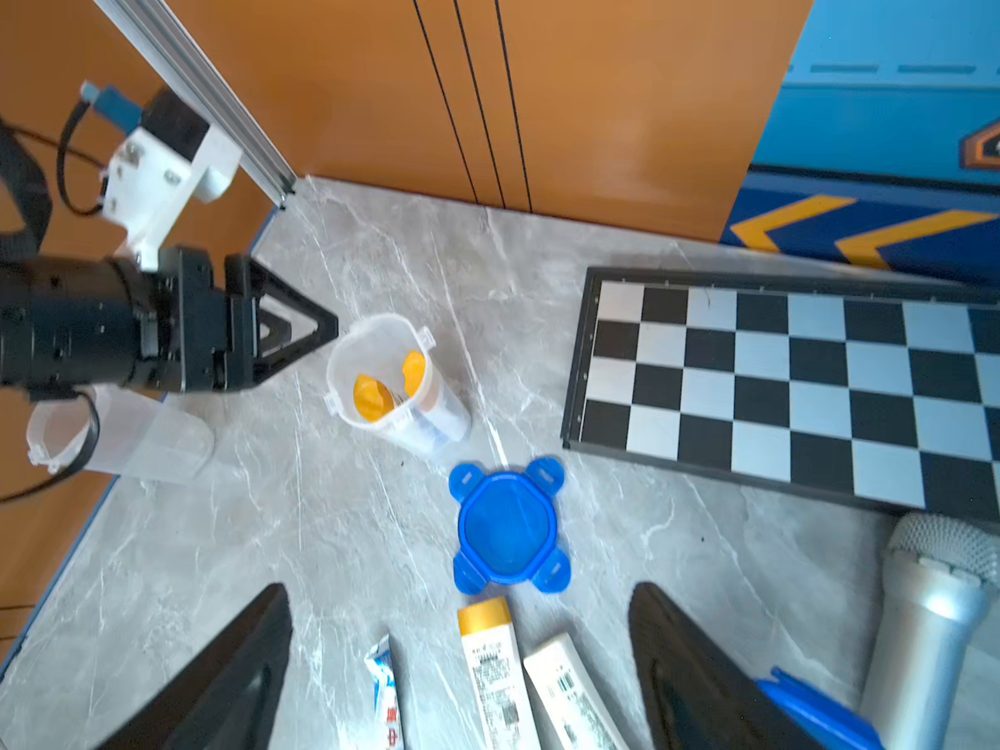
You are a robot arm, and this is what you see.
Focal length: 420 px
end effector tip to the loose blue lid at (507, 527) distance: 28 cm
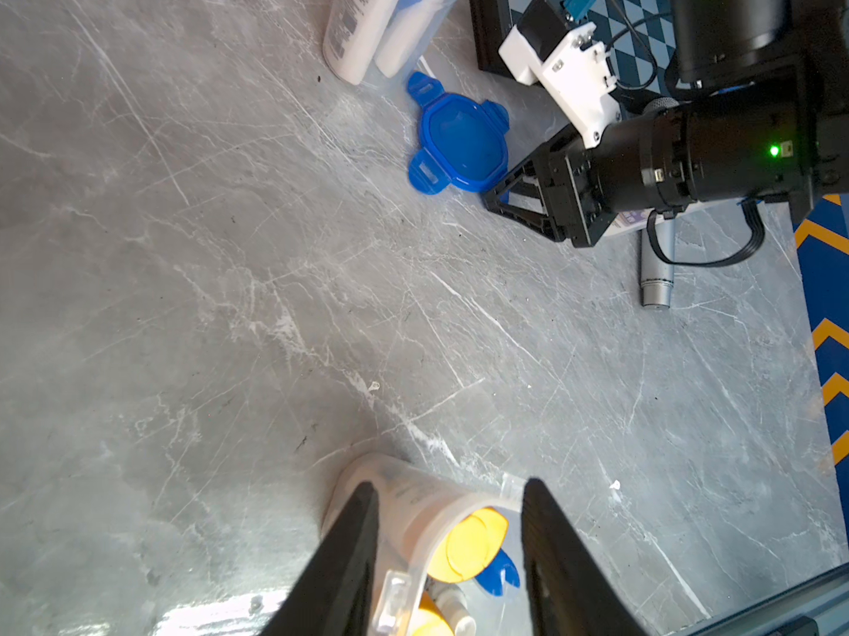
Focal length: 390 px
end effector tip to the open cup at (415, 510) distance: 7 cm
